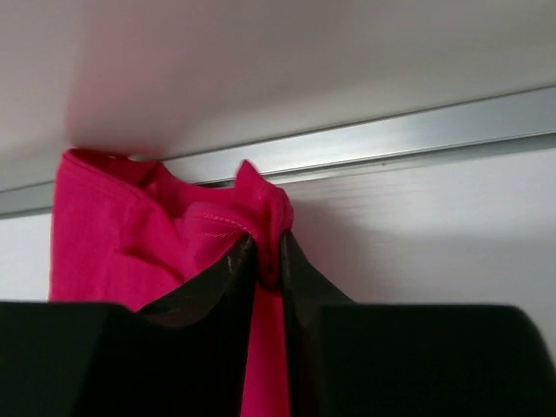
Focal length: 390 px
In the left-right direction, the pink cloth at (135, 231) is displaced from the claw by 3 inches left.
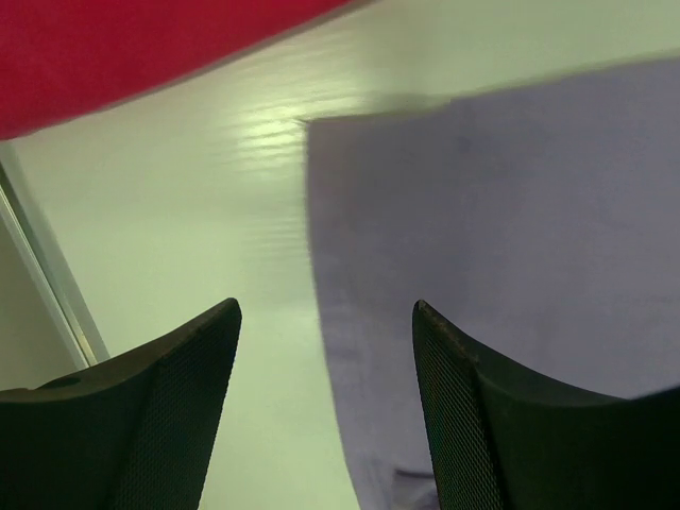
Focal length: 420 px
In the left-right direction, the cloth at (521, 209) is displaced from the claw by 4 inches right.
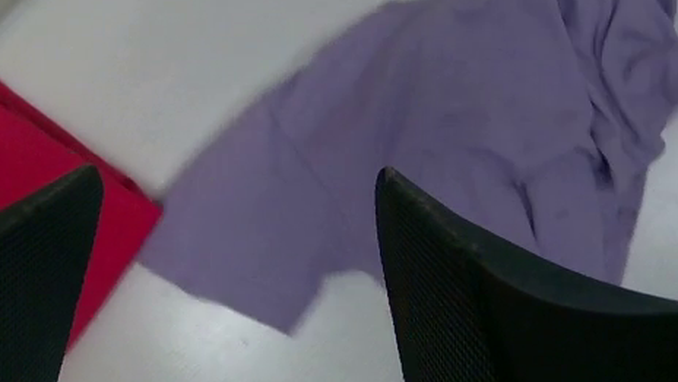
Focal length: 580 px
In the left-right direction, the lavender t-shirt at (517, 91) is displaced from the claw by 9 inches right.
